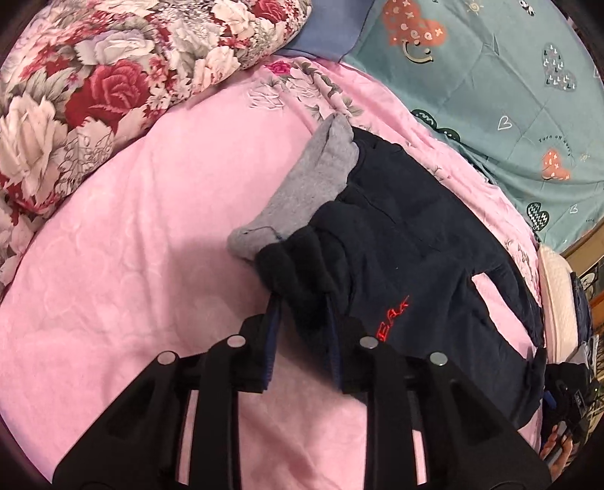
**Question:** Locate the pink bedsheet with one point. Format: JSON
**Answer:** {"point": [132, 264]}

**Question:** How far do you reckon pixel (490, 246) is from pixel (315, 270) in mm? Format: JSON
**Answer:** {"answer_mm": 313}

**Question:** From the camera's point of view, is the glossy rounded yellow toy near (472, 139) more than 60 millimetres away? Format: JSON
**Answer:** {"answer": null}

